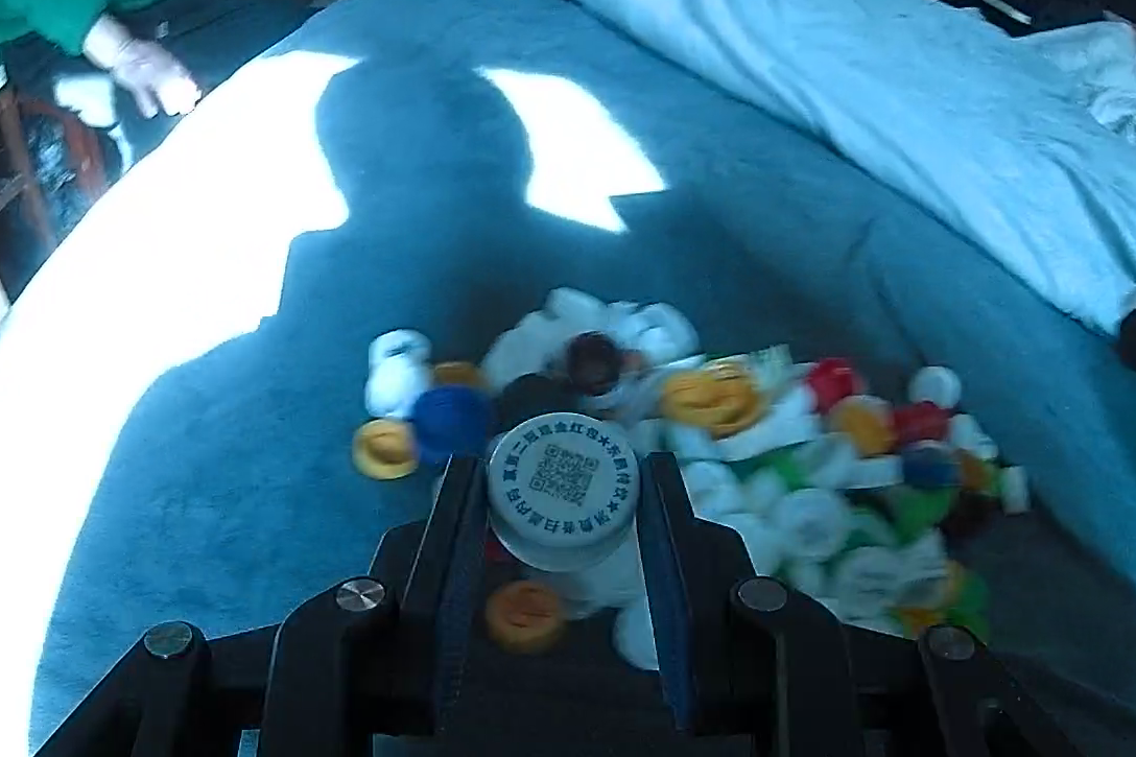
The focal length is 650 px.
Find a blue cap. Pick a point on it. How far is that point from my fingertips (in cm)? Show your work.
Where the fingertips would meet: pixel (551, 479), depth ≈ 13.1 cm
Blue cap: pixel (450, 415), depth ≈ 28.8 cm
Ahead = object depth - fingertip depth = 28.8 - 13.1 = 15.7 cm
Right of the fingertips ≈ -4.6 cm
Down from the fingertips ≈ 1.2 cm
Straight-line distance = √(ahead² + right² + down²) = √(15.7² + (-4.6)² + 1.2²) = 16.4 cm
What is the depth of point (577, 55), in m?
0.78
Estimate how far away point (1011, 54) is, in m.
1.01
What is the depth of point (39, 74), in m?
0.73
